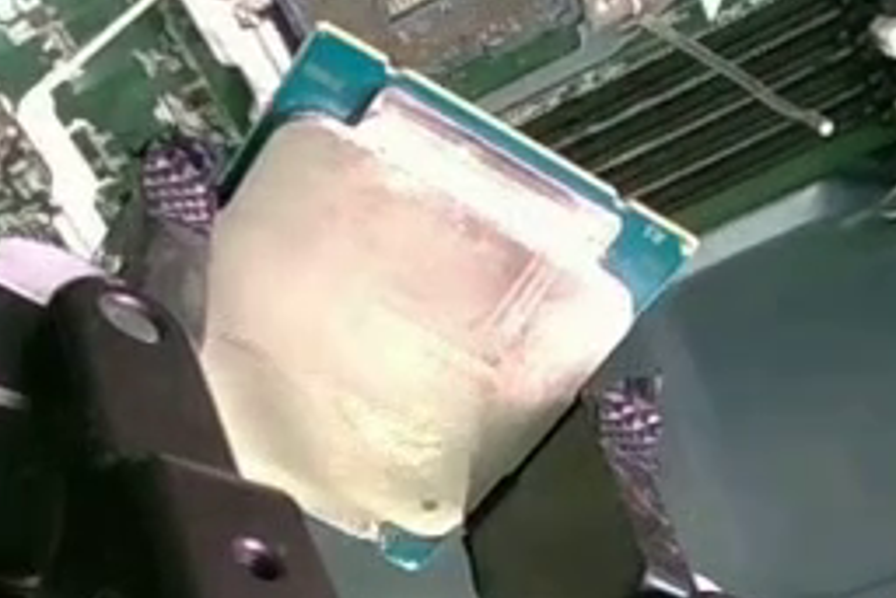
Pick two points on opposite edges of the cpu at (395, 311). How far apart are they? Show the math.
Real span ≈ 4.1 cm
Endpoints: (222, 207), (558, 409)
Span in the image = √((558 - 222)² + (409 - 207)²) = 392 px
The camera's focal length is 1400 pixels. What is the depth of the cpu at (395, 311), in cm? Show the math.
Depth = focal length · real span / span in the image = 1400 · 4.1 / 392 = 14.6 cm
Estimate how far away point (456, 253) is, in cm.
13.6
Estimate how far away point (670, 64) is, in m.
0.315
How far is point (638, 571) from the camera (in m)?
0.127
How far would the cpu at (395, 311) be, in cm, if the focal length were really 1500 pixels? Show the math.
Depth = focal length · real span / span in the image = 1500 · 4.1 / 392 = 15.7 cm
